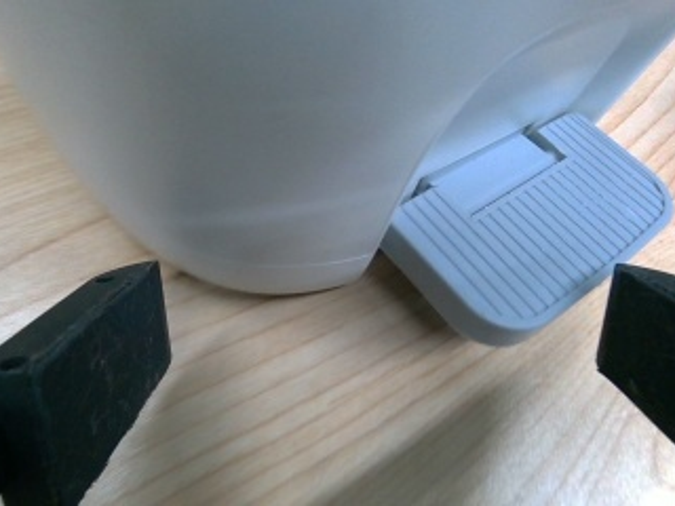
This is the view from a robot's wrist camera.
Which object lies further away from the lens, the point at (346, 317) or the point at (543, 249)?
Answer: The point at (346, 317).
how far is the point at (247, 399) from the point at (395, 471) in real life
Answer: 0.036 m.
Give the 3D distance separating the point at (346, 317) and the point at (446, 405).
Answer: 0.032 m.
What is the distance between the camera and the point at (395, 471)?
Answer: 0.101 m.
